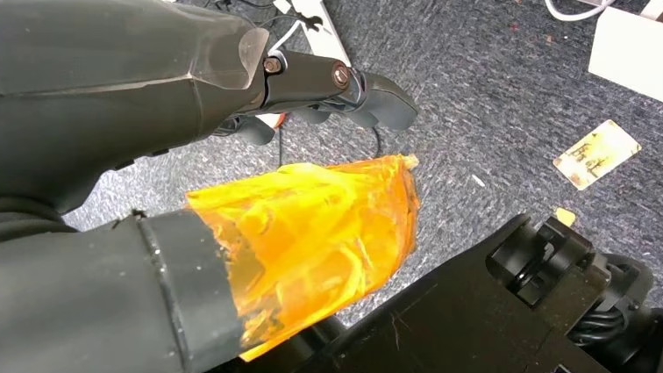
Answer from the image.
Set the gripper width for the loose card near 596,154: how wide is it?
0.052 metres

What's the range from the camera to the loose card near 596,154?
0.469 metres

